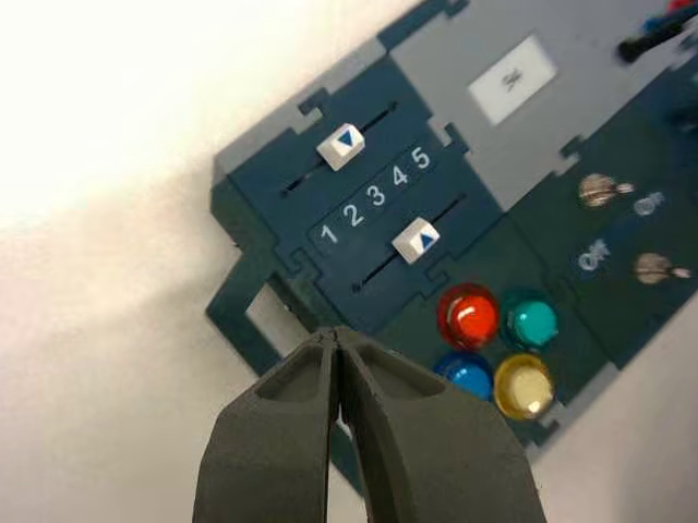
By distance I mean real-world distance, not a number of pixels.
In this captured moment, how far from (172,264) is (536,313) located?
0.650 feet

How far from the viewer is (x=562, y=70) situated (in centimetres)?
25.0

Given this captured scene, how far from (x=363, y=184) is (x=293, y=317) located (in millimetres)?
79

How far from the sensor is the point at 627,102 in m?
0.26

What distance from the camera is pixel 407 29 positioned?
0.23 meters

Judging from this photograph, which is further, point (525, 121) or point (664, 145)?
point (664, 145)

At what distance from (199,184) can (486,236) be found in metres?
0.17

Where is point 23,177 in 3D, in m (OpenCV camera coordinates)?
(-0.184, -0.048, 0.248)

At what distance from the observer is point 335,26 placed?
29.9 cm

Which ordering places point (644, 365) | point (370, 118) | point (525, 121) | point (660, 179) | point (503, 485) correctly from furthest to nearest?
point (644, 365) → point (660, 179) → point (525, 121) → point (370, 118) → point (503, 485)

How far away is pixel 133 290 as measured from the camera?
26.5 centimetres

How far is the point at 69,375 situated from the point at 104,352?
23mm

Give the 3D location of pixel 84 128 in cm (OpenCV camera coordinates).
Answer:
(-15.2, -7.7, 25.7)

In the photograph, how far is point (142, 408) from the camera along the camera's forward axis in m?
0.27

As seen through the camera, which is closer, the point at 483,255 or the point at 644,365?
the point at 483,255

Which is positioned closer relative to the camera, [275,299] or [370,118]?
[370,118]

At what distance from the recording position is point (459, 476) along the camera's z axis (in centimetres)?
6.6

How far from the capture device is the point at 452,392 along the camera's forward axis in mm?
80

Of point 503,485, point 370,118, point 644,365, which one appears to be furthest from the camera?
point 644,365

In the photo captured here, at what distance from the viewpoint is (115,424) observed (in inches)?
10.24

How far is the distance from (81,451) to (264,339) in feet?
0.48

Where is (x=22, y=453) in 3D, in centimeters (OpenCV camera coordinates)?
(-18.3, 10.8, 24.5)

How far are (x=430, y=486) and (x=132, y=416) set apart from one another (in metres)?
0.25
